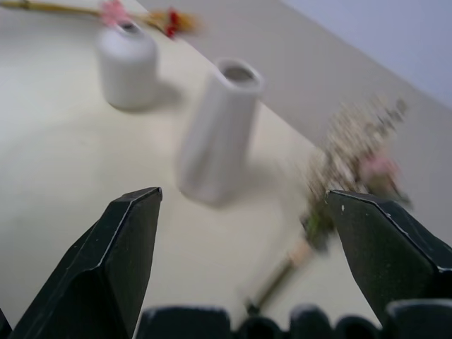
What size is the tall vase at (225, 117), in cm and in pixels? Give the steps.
Physical size ≈ 15.4 cm
Endpoints: (199, 200), (243, 61)
Apparent size = √((243 - 199)² + (200 - 61)²) = 146 px
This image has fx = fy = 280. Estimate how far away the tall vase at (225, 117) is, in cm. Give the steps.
Depth = focal length · physical size / apparent size = 280 · 15.4 / 146 = 29.5 cm
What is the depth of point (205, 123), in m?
0.25
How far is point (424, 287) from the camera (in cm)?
6.0
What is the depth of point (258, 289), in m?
0.27
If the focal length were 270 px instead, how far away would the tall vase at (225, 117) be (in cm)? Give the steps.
Depth = focal length · physical size / apparent size = 270 · 15.4 / 146 = 28.5 cm
